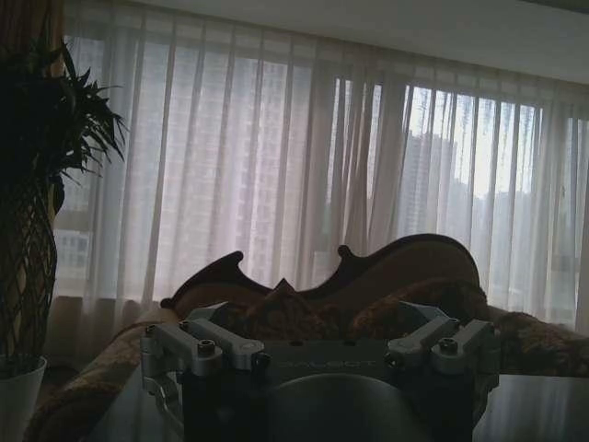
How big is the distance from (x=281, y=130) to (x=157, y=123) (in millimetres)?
785

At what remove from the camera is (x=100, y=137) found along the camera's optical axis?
1.831 metres

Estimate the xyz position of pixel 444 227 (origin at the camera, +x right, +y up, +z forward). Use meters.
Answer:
(1.077, -0.026, 2.605)

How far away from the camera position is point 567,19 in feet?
5.855

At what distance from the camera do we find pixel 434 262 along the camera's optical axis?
1865 millimetres

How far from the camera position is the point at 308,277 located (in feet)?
7.995

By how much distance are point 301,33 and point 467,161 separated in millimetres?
1486

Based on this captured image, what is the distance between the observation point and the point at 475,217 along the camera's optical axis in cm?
263.7

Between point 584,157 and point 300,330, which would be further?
point 584,157

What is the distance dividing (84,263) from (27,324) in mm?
704

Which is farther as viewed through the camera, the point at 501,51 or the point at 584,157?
the point at 584,157

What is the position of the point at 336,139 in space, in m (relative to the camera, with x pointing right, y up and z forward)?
(0.279, 0.579, 2.464)

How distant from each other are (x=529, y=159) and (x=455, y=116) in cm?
68.1

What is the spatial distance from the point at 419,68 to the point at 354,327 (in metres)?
1.963

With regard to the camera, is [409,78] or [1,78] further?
[409,78]

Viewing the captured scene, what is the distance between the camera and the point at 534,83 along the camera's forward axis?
271.0 cm

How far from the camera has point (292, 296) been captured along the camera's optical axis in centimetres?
154.6

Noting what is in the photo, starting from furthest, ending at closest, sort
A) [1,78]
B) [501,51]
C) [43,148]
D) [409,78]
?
[409,78] → [501,51] → [43,148] → [1,78]

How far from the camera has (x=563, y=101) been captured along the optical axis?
2758mm

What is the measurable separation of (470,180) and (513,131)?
1.685ft

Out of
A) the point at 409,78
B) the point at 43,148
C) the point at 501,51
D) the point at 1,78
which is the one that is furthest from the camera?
the point at 409,78

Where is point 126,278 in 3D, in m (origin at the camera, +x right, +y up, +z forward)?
(-1.056, -0.339, 2.246)

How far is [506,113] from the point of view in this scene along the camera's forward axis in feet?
8.799
